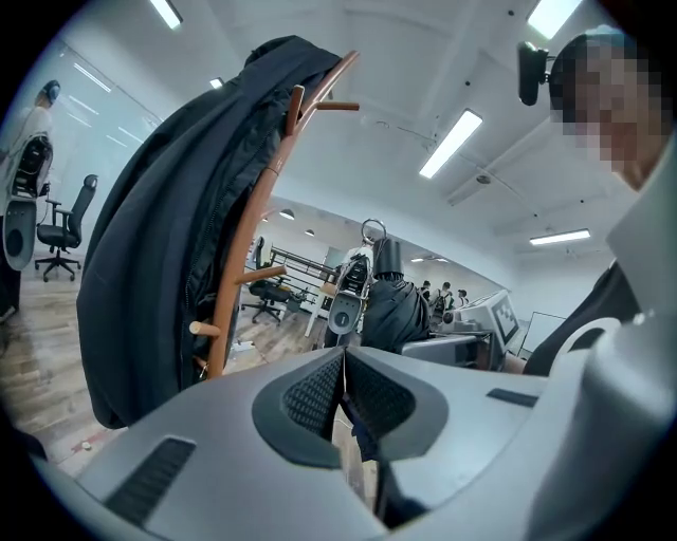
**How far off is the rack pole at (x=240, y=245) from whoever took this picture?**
Maybe 9.6 in.

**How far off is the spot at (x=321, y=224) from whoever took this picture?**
Maybe 167.5 in.

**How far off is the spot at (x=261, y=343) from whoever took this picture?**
Maybe 65.0 in.

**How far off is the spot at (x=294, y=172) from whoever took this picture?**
Maybe 126.9 in.

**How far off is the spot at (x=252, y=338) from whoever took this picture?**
Maybe 65.7 in.

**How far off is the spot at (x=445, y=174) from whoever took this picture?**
Maybe 100.1 in.

